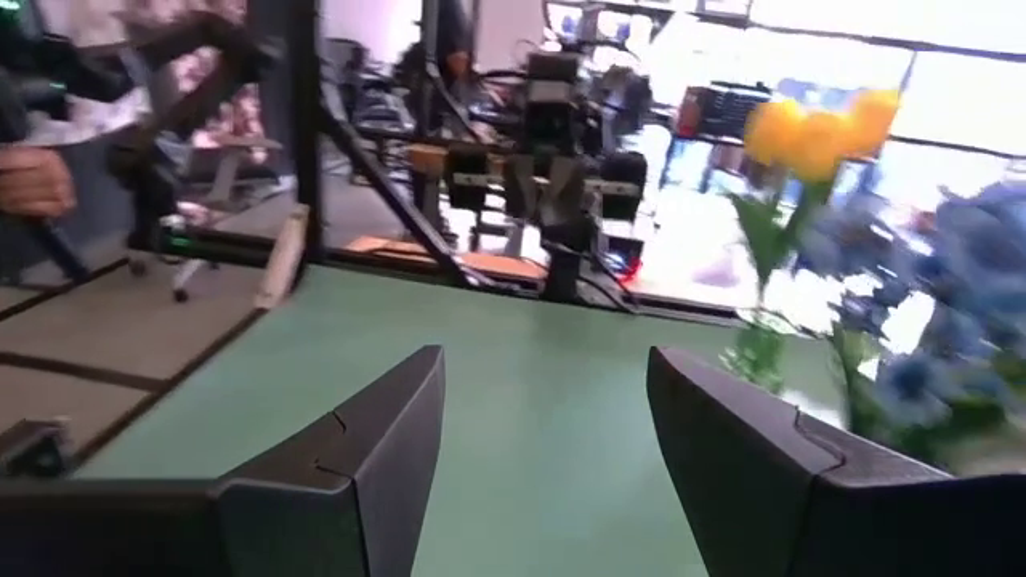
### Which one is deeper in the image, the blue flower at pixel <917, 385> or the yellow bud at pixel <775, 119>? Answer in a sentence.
Measured from the camera, the farther of the yellow bud at pixel <775, 119> and the blue flower at pixel <917, 385> is the yellow bud.

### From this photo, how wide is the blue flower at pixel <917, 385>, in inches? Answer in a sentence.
Width-wise, the blue flower at pixel <917, 385> comes in at 1.2 in.

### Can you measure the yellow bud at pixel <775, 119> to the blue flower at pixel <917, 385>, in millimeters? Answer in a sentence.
Taking depth into account, the yellow bud at pixel <775, 119> and the blue flower at pixel <917, 385> are 212 mm apart.

